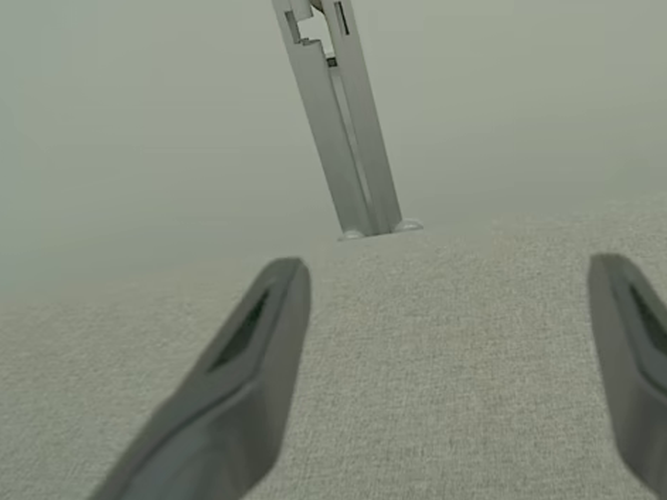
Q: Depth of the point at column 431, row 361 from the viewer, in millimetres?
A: 348 mm
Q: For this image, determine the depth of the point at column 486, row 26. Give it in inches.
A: 27.9 in
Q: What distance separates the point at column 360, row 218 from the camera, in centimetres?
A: 84.7 cm
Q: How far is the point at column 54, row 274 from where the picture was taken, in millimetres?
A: 966 mm
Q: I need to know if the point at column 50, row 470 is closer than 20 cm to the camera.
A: no
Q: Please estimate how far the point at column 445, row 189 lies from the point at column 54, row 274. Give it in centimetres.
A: 52.7 cm
